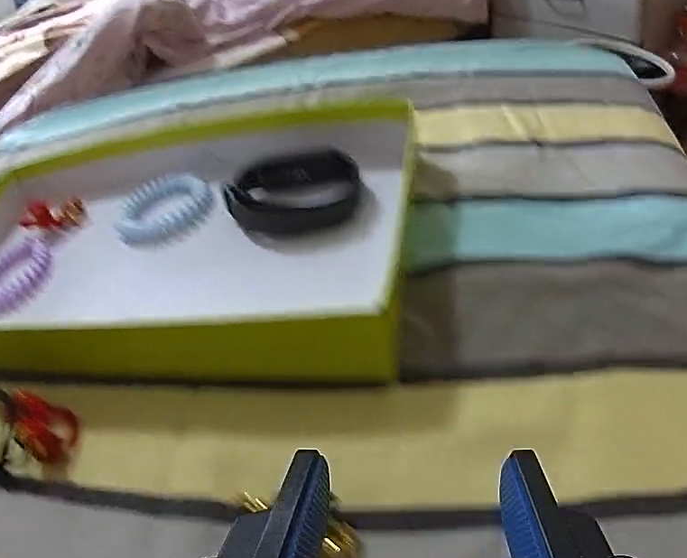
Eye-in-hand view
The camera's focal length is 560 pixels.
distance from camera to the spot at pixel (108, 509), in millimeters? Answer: 167
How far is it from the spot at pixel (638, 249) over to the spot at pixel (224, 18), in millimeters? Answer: 919
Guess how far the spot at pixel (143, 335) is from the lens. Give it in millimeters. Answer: 185
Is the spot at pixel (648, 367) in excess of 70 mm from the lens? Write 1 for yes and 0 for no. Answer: 1
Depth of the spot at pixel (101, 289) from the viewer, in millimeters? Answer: 253
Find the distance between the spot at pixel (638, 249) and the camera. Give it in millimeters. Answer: 206
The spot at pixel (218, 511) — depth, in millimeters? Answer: 160
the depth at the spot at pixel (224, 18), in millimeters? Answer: 921
